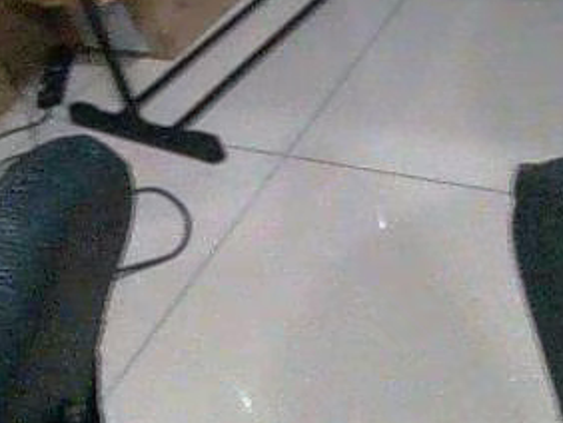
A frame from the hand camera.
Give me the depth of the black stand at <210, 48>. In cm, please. 156.9
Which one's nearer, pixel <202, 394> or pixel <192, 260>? pixel <202, 394>
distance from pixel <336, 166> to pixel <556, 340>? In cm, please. 116.2
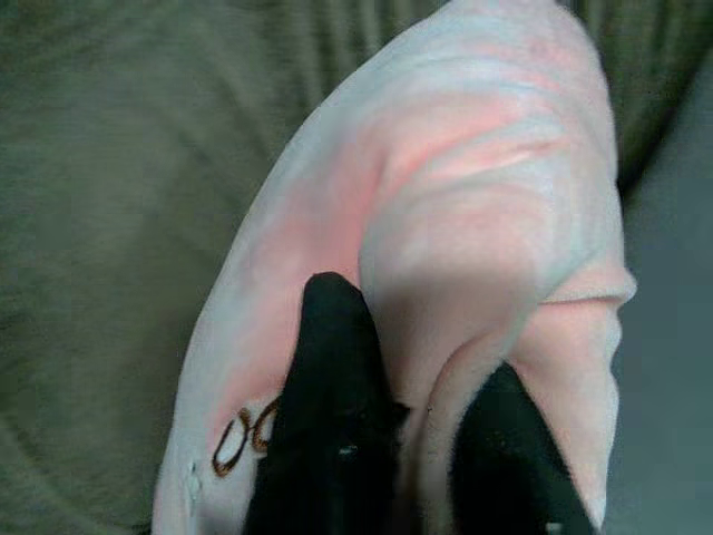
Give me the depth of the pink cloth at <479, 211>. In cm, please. 7.1
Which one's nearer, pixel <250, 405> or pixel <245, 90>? pixel <250, 405>
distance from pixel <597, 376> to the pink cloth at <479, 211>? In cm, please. 4.9
